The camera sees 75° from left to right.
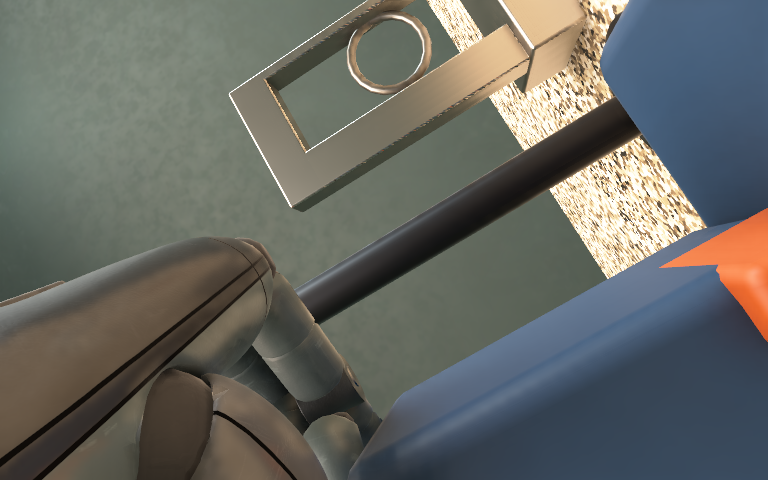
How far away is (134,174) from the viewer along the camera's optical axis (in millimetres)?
1863

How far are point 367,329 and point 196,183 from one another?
0.819 meters

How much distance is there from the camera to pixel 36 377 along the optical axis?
6.4 cm

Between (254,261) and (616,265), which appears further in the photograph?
(616,265)

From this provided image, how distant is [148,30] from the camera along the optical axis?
1.899 m

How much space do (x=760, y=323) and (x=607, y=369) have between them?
0.101 feet

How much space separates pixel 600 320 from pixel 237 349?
88 millimetres

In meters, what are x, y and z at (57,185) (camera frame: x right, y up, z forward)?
(-1.258, 0.210, 1.921)

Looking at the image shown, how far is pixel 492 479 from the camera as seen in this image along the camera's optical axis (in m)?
0.111

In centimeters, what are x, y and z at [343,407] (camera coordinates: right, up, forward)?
(-1.3, -5.5, 16.5)

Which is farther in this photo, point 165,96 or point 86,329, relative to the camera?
point 165,96

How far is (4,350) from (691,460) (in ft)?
0.408

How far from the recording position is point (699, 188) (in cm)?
17.8

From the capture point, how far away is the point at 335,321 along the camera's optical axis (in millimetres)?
1679

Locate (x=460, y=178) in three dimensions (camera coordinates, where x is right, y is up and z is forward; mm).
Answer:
(252, 202, 1639)

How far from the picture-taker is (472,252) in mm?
1614

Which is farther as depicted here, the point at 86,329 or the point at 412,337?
the point at 412,337

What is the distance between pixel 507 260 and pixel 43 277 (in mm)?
1723

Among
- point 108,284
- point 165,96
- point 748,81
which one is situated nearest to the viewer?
point 108,284

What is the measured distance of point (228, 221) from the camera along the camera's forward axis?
1.779 meters

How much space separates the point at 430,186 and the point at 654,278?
153.1 cm

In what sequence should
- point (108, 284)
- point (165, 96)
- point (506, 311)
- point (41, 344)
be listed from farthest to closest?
point (165, 96) → point (506, 311) → point (108, 284) → point (41, 344)

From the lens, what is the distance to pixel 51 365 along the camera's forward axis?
0.067 metres
